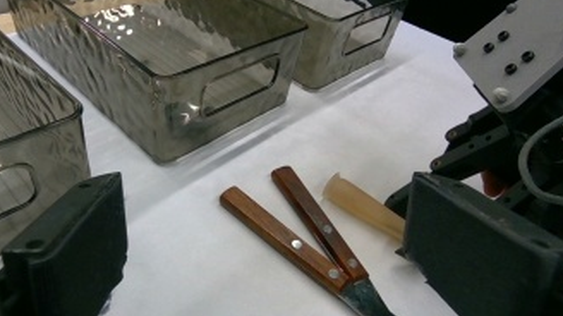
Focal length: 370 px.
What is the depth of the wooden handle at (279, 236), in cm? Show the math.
Actual size ≈ 9.6 cm
Edges: (224, 192), (343, 288)
Size in pixels = √((343 − 224)² + (288 − 192)²) = 153 px
Depth = focal length × actual size ÷ size in pixels = 370 × 9.6 ÷ 153 = 23.2 cm
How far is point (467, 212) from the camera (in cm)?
7.4
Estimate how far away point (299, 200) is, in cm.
25.7
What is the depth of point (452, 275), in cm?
7.9
